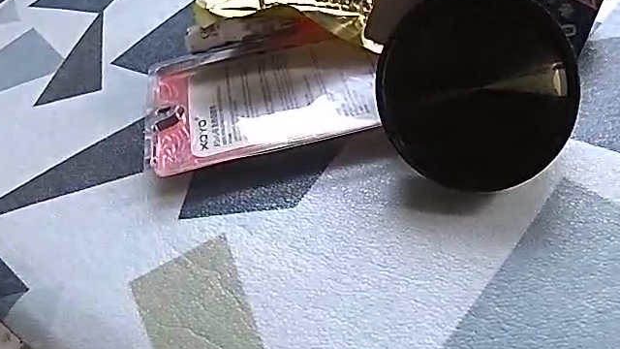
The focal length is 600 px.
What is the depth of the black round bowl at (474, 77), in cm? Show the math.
True size ~ 9.2 cm
Edges: (376, 88), (578, 88)
Apparent size = 578 - 376 = 202 px
Depth = focal length * true size / apparent size = 600 * 9.2 / 202 = 27.3 cm
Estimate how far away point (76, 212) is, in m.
0.294
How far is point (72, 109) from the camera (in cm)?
36.1
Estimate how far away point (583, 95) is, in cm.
32.9
